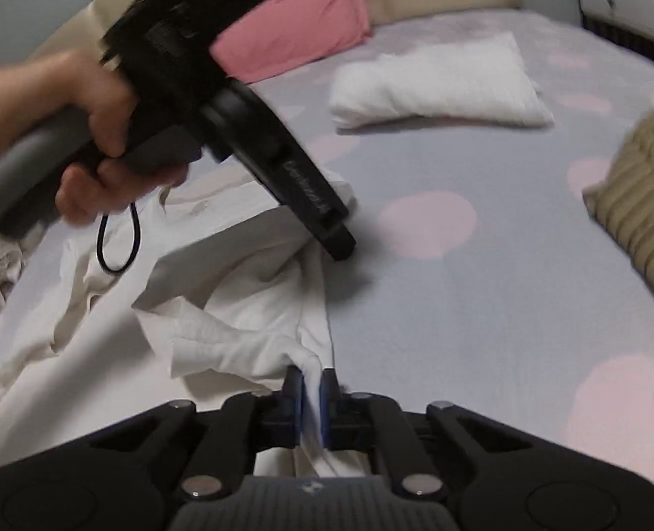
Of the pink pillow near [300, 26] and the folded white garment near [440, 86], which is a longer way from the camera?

pink pillow

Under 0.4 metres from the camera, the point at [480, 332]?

Yes.

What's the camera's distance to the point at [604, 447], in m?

0.103

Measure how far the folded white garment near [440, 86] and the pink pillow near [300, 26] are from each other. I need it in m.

0.648

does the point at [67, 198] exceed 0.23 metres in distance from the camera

No.

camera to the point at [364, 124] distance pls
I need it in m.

0.378

